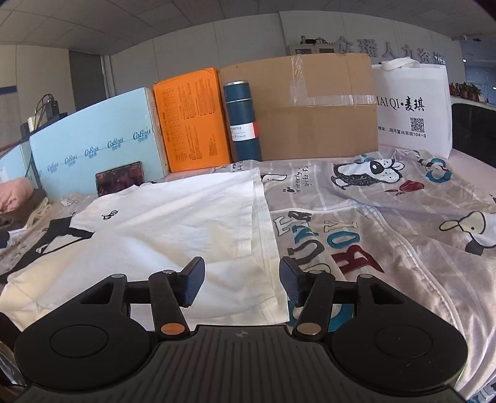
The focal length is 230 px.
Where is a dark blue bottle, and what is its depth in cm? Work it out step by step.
Location: (243, 129)
Edge pixels: (229, 124), (255, 120)
Apparent span = sqrt((255 - 229)**2 + (124 - 120)**2) = 26 px
Physical span ~ 6.2 cm
Depth = focal length * physical span / apparent span = 230 * 6.2 / 26 = 54.8 cm
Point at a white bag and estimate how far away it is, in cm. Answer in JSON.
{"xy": [414, 102], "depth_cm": 44.3}
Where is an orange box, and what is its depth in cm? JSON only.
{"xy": [190, 108], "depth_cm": 59.8}
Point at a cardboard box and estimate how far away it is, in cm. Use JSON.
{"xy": [316, 104], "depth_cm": 52.1}
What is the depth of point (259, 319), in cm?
16.1
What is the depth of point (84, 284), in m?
0.221
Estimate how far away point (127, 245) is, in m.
0.281
